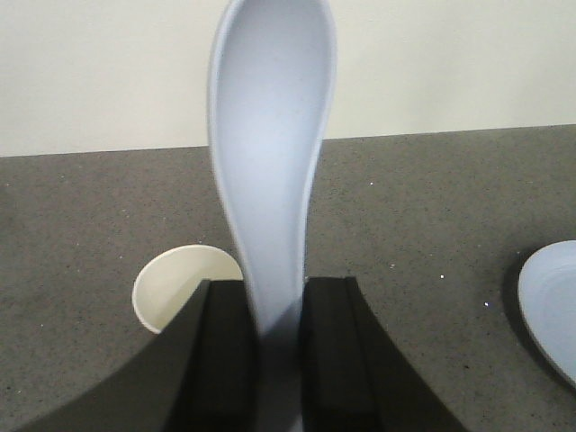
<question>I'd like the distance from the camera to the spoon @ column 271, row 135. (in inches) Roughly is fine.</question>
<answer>It's roughly 4 in from the lens.</answer>
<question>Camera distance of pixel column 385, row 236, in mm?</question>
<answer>It's about 586 mm away.</answer>
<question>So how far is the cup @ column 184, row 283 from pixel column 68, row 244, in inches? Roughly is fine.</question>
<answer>Roughly 9 in in a straight line.</answer>
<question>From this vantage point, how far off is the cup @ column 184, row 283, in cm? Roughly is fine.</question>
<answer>The cup @ column 184, row 283 sits about 42 cm away.</answer>
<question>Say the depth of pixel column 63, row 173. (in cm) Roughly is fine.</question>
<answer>The depth is 67 cm.</answer>
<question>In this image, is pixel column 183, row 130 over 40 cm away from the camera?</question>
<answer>yes</answer>
